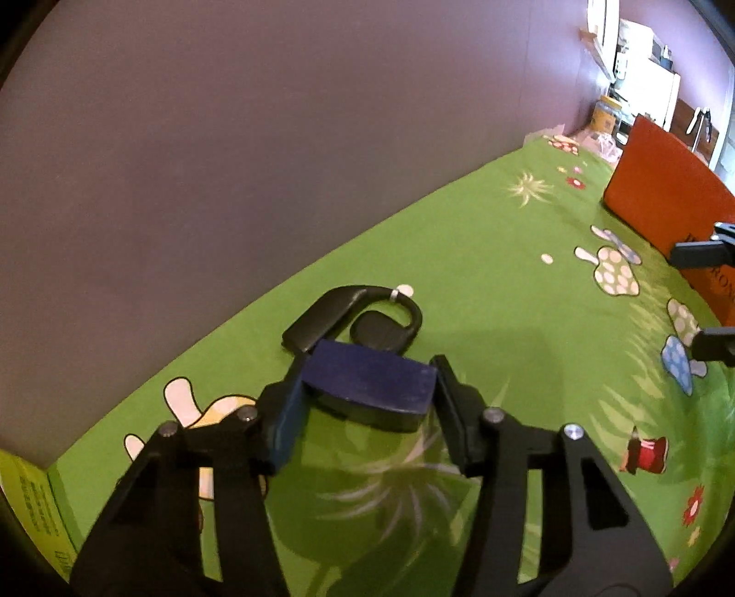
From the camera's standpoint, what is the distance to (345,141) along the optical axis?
14.1cm

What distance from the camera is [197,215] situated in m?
0.109

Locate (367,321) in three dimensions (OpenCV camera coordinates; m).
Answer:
(0.000, 0.014, 0.142)

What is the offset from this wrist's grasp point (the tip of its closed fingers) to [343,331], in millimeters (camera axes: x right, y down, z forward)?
(-12, -16, 14)

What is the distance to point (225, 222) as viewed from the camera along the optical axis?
0.398ft

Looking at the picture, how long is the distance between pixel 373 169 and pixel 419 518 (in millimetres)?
189

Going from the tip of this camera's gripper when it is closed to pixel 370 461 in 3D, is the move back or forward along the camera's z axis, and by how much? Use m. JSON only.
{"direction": "back", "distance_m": 0.027}

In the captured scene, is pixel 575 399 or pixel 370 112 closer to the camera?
pixel 575 399

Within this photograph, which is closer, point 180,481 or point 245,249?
point 180,481

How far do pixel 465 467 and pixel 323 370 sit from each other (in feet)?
0.209

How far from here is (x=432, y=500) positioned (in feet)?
0.300

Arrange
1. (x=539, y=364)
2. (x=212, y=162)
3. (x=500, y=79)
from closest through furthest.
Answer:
(x=212, y=162) < (x=539, y=364) < (x=500, y=79)

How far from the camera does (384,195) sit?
0.189m

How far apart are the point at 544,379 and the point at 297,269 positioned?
6.18 inches

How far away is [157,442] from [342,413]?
0.242 feet

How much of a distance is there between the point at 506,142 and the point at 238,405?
0.347m

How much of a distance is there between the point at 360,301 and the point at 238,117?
109mm

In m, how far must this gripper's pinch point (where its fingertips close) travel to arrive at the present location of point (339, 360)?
0.025

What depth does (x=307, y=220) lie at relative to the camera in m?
0.157

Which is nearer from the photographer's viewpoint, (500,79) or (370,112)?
(370,112)

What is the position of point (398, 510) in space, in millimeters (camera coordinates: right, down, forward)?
(12, 87, 90)

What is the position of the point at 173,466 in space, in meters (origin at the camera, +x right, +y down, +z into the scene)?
(-0.055, 0.049, 0.055)

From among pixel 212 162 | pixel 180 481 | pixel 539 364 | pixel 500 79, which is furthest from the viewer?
pixel 500 79

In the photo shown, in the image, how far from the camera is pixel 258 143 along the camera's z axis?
110 millimetres

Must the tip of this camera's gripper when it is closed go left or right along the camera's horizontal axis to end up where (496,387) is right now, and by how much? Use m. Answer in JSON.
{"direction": "right", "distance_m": 0.062}

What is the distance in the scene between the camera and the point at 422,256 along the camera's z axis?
183 millimetres

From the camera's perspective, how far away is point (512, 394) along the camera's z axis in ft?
0.394
